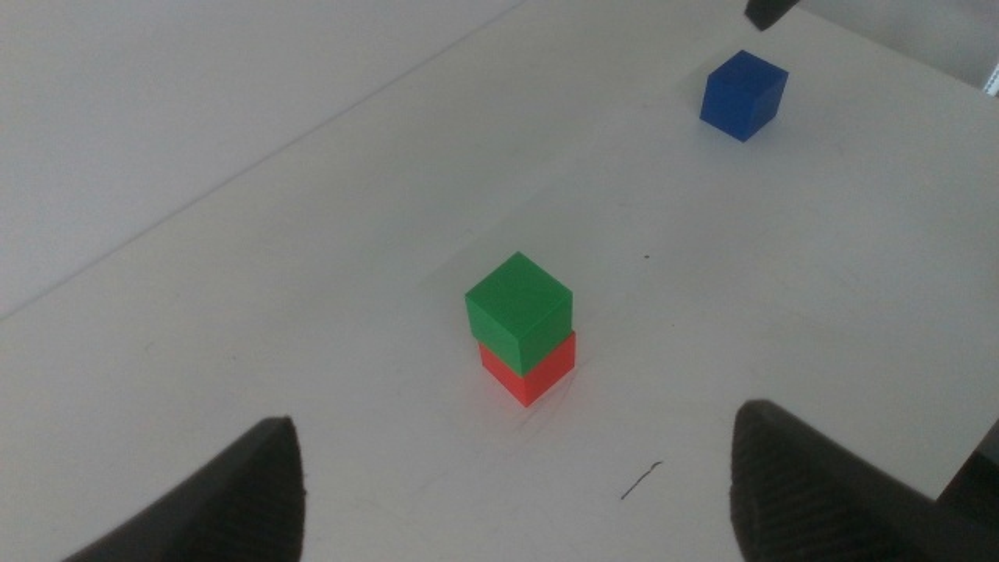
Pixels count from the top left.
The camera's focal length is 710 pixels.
How far must the jaws travel forward to reach the level of the green cube in cm?
Answer: 31.7 cm
